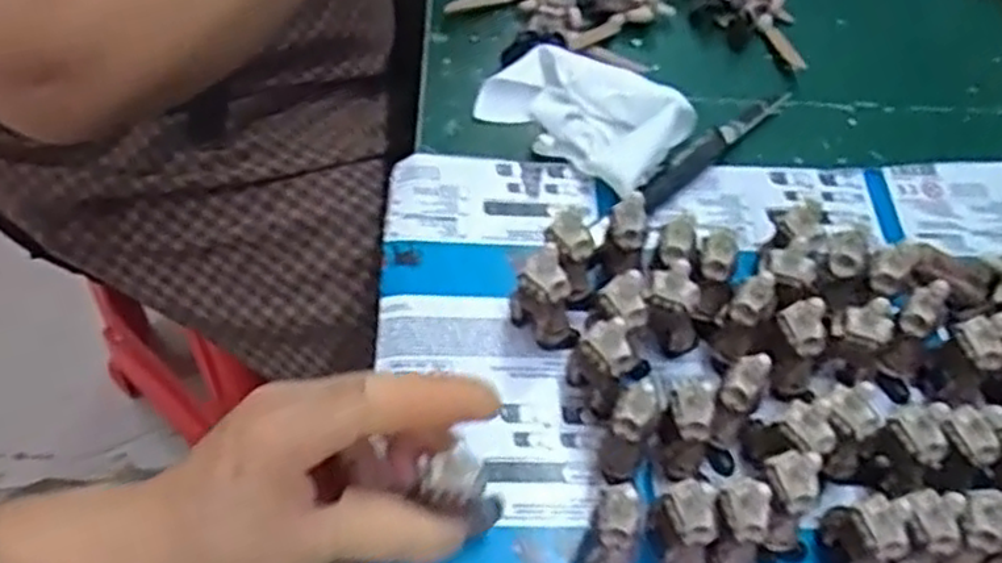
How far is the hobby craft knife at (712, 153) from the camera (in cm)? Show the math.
Opposite edges: (644, 209), (789, 92)
True span parallel to the image plane ≈ 10.1 cm
Span in the image = √((789 - 644)² + (209 - 92)²) = 186 px
Focal length ≈ 870 px
Distance from the camera = focal length × true span / span in the image = 870 × 10.1 / 186 = 47.2 cm
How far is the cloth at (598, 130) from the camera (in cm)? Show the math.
Opposite edges: (490, 77), (661, 163)
True span parallel to the image plane ≈ 10.3 cm
Span in the image = √((661 - 490)² + (163 - 77)²) = 191 px
Distance from the camera = focal length × true span / span in the image = 870 × 10.3 / 191 = 46.9 cm
